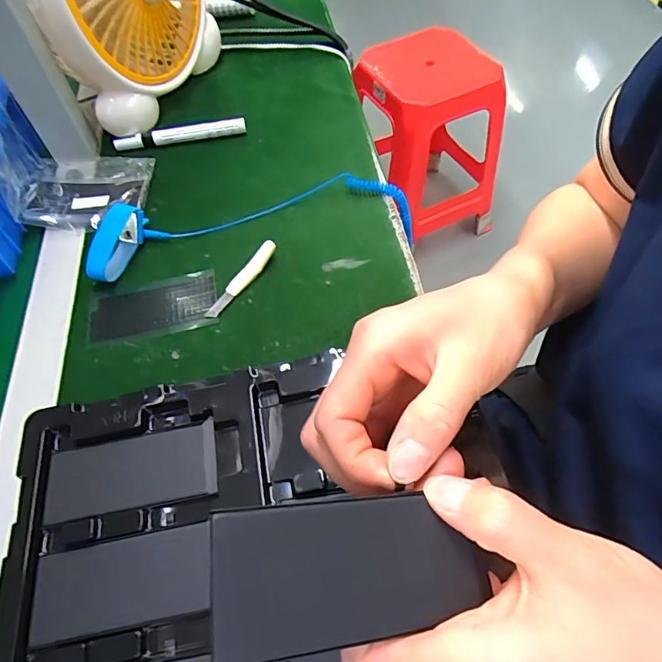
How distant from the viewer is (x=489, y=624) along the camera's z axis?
151 millimetres

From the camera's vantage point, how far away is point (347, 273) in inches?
16.27

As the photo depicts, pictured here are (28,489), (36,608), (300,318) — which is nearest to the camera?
(36,608)

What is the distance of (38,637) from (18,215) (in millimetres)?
360

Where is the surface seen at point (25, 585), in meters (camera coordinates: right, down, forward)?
(-0.162, 0.135, 0.248)

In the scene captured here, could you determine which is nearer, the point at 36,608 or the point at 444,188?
the point at 36,608

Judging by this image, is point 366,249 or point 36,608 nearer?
point 36,608

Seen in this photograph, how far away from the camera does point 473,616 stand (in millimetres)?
155

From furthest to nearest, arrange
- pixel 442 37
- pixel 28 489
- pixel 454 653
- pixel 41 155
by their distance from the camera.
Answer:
pixel 442 37
pixel 41 155
pixel 28 489
pixel 454 653

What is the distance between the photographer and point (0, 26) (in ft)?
1.287

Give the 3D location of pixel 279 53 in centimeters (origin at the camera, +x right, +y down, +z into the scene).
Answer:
(-6.6, -35.4, 59.7)

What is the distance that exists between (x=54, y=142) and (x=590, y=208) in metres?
0.499

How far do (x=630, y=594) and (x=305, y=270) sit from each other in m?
0.323

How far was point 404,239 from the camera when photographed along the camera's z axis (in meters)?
0.429

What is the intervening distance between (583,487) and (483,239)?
1.276 meters

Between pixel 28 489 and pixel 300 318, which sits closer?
pixel 28 489

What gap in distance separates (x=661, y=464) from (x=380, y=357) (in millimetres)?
144

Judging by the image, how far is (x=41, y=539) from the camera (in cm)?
26.0

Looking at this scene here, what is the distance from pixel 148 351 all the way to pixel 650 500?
344 millimetres

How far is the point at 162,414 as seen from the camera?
0.959ft

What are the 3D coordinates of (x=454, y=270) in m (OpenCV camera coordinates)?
(0.395, -0.193, 1.495)

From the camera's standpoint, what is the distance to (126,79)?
47.7 cm

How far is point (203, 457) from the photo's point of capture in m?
0.280
